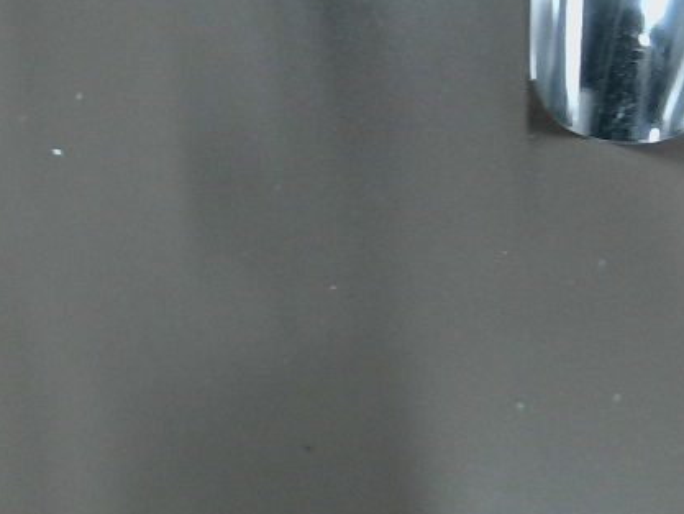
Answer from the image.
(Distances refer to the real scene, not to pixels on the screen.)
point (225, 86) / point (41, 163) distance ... 3.1 in
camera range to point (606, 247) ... 11.0 in
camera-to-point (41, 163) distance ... 12.0 in
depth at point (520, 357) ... 11.2 in
